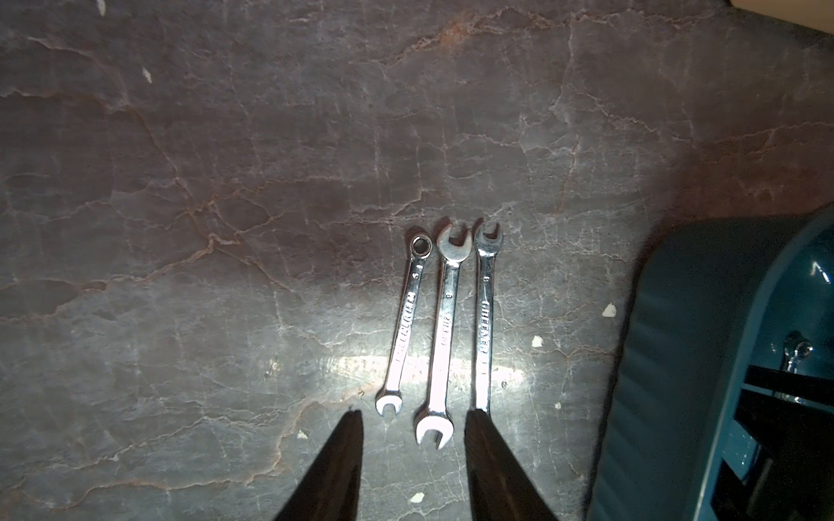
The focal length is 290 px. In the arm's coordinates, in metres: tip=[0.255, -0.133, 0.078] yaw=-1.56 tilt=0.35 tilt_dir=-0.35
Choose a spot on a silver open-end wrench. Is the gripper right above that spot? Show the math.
Silver open-end wrench: at (488, 246)
Going straight down, the gripper lands at: (398, 336)
Error right in the image ≈ 0.050 m
Error up in the image ≈ 0.046 m
Image right, in the arm's axes = (cos(yaw), sin(yaw)) = (cos(-1.56), sin(-1.56)) = (0.011, -1.000)
Image up, in the arm's axes = (-sin(yaw), cos(yaw)) = (1.000, 0.011)
Move = error right × image right + error up × image up = 0.050 × (0.011, -1.000) + 0.046 × (1.000, 0.011) = (0.047, -0.049) m
Goal = tip + move = (0.255, -0.133) + (0.047, -0.049) = (0.302, -0.182) m
Length of the move = √(0.047² + (-0.049)²) = 0.068 m
Lined up (within 0.02 m)? 0.068 ≥ 0.02, so no
